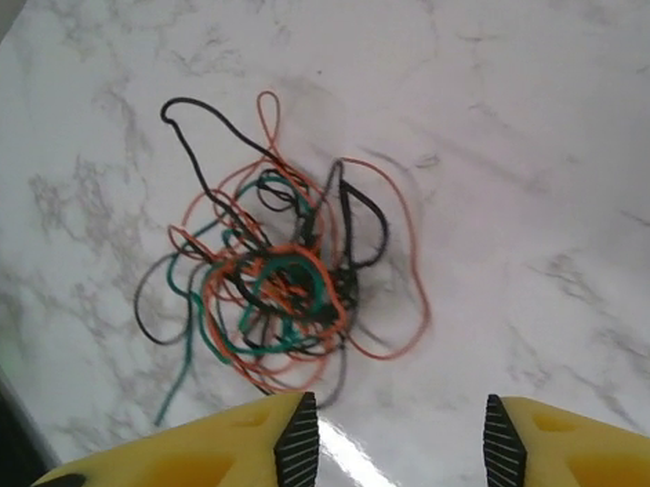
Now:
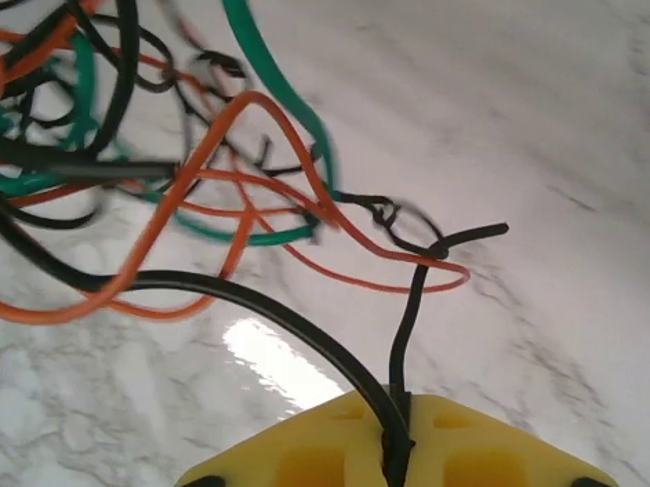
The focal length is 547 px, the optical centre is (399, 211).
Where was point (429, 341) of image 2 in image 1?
[528, 334]
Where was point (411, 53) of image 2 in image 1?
[508, 121]
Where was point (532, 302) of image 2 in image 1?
[610, 299]
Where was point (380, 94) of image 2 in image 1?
[484, 151]
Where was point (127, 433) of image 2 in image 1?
hidden
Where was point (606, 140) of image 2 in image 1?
out of view
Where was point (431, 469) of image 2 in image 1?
on the gripper
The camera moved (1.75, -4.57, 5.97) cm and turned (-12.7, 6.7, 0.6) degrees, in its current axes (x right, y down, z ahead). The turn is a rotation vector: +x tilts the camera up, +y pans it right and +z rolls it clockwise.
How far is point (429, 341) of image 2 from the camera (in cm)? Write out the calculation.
In image 1: (528, 334)
Lens distortion: small
With the camera's turn undone = (528, 334) rotated by (12.7, -6.7, -0.6) degrees = (460, 208)
Disparity in y = 208 - 341 = -133 px
Pixels from centre = 208 - 211 = -3 px
Depth = (focal length * move down - pixels from centre * move ahead) / disparity = (547 * (-4.57) - (-3) * 5.97) / (-133) = (-2499.79 - (-17.91)) / (-133) = -2481.88 / (-133) = 18.7 cm
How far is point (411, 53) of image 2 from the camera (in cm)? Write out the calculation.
In image 1: (508, 121)
Lens distortion: small
With the camera's turn undone = (508, 121) rotated by (12.7, -6.7, -0.6) degrees = (446, -9)
Disparity in y = -9 - 53 = -62 px
Pixels from centre = -9 - 211 = -220 px
Depth = (focal length * move down - pixels from centre * move ahead) / disparity = (547 * (-4.57) - (-220) * 5.97) / (-62) = (-2499.79 - (-1313.4)) / (-62) = -1186.39 / (-62) = 19.1 cm
